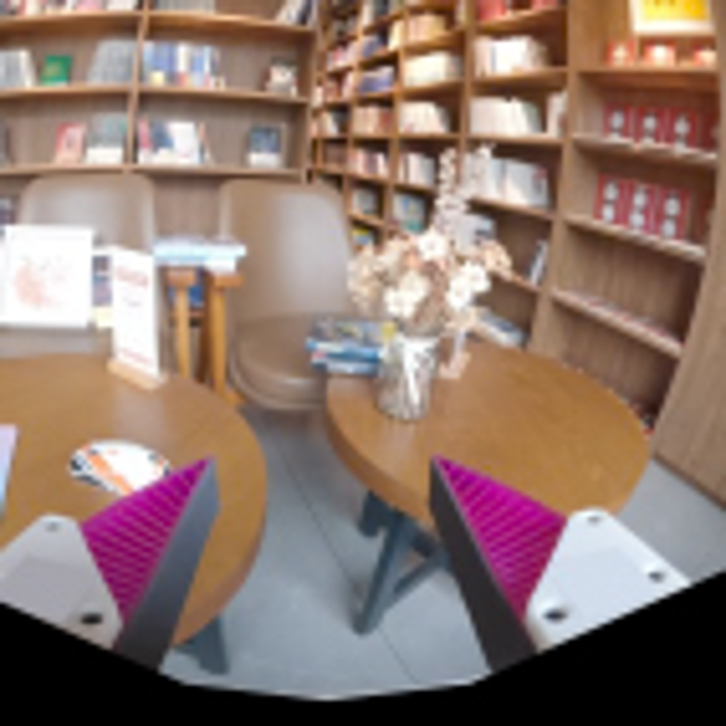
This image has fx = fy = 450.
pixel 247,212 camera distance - 123.7 centimetres
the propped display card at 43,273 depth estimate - 95.2 centimetres
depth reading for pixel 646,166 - 162.4 centimetres
